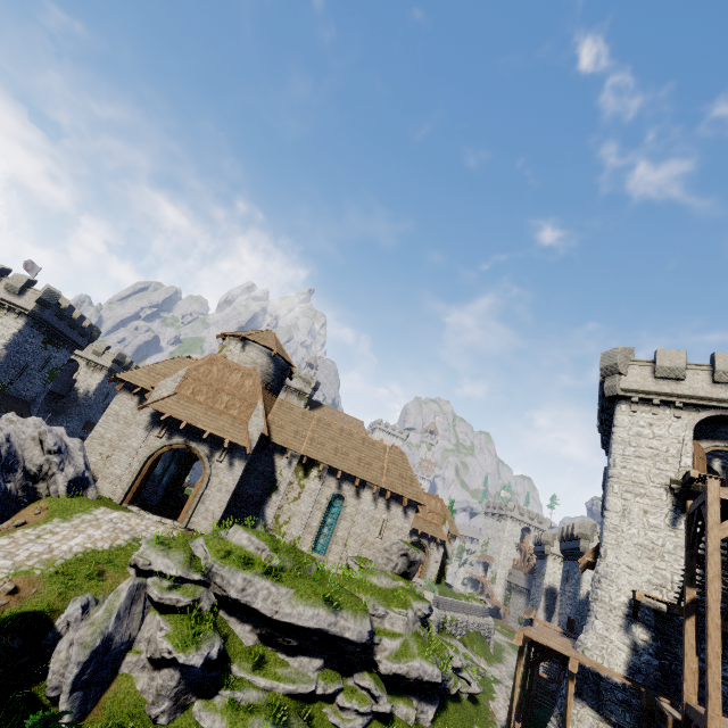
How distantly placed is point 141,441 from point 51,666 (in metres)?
10.9

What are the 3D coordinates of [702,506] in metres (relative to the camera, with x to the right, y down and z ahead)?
(10.80, 4.56, 11.62)

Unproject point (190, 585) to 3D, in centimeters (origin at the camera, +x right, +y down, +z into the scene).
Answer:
(-634, 809, 1331)

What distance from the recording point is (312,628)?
13.8 meters

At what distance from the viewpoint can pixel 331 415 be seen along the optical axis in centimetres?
7038

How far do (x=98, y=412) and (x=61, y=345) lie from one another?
18.8 metres

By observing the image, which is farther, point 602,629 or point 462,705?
point 462,705

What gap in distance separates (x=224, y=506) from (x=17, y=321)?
3259cm

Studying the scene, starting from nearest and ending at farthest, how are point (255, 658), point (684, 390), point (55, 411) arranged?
point (255, 658) < point (684, 390) < point (55, 411)

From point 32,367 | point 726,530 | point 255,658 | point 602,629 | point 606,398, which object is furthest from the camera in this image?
point 32,367

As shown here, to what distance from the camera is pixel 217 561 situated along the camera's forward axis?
45.8ft

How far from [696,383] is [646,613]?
12.4m

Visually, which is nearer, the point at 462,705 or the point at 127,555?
the point at 127,555

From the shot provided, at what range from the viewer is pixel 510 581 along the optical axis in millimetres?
76875

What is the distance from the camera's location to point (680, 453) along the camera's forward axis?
19672mm

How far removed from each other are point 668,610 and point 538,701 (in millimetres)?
20448

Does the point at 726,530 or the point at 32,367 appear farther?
the point at 32,367

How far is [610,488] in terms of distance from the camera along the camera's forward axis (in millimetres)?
20391

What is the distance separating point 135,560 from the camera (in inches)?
508

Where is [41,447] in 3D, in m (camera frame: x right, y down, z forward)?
(-14.89, 3.86, 16.81)

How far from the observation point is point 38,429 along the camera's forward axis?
17.4 metres

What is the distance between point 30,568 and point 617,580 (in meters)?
24.5

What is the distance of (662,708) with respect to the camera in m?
12.3
